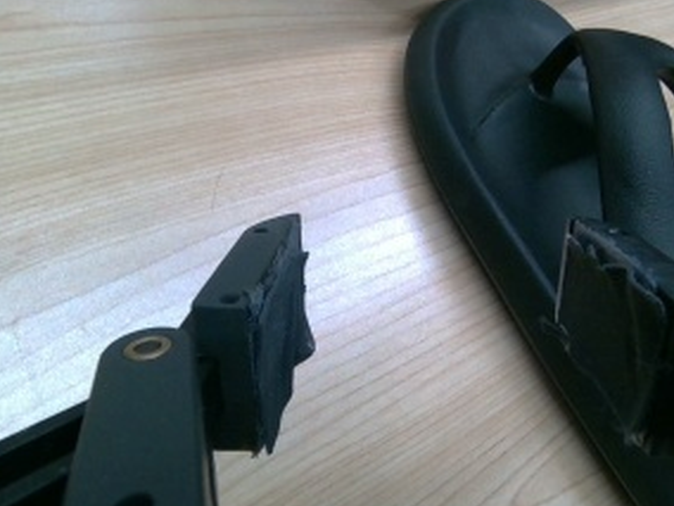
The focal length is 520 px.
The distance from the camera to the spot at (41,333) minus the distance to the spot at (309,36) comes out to -6.7 cm.
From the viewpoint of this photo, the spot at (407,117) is 21.7 cm away.
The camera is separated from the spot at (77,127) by 17.9 cm.
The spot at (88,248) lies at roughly 16.5 cm from the camera.
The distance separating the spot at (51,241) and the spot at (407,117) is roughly 13.9 cm.
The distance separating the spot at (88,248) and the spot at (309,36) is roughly 12.4 cm.
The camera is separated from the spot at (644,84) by 17.3 cm.
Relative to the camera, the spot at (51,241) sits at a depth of 16.4 cm.
